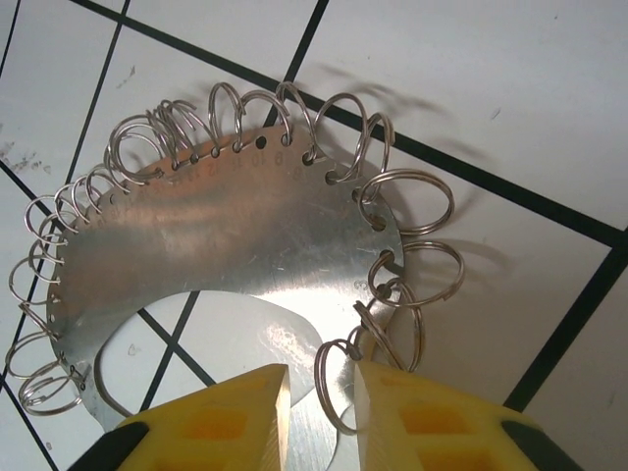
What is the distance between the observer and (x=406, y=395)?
73mm

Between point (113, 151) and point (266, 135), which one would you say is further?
point (113, 151)

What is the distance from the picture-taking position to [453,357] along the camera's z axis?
9.6cm

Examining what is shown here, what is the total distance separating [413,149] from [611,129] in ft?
0.139

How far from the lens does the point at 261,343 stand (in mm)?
125

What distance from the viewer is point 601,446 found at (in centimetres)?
8.1

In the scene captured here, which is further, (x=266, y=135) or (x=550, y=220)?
(x=266, y=135)

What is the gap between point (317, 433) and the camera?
11.3 cm

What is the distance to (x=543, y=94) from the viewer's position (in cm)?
8.8

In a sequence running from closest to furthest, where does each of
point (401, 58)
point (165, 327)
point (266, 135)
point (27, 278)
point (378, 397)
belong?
point (378, 397) < point (401, 58) < point (266, 135) < point (165, 327) < point (27, 278)

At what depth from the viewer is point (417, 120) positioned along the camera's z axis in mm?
102

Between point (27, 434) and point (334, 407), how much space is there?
182 millimetres

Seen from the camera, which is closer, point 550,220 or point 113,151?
point 550,220

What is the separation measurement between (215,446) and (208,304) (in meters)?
0.082

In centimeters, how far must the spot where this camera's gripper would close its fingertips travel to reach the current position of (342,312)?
2.3

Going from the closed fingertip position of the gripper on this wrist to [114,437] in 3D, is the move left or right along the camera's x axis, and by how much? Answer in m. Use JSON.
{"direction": "left", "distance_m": 0.034}

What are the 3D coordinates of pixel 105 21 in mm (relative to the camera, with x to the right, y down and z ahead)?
(-94, -99, 174)

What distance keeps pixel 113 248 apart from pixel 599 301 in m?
0.169

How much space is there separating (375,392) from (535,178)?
0.060m

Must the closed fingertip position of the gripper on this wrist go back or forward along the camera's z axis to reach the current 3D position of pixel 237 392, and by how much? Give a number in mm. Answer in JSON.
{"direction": "back", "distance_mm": 18}

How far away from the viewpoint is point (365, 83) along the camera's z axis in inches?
4.33

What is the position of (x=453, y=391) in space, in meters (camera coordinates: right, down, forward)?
(0.028, 0.030, 0.076)

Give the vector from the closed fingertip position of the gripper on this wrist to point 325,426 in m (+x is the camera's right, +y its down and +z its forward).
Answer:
(0.001, 0.020, 0.019)

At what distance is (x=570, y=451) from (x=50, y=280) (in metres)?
0.212

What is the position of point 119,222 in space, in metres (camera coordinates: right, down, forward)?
(-0.083, -0.007, 0.164)

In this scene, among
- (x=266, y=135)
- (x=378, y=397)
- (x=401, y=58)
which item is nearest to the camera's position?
(x=378, y=397)

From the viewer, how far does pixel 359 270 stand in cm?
10.9
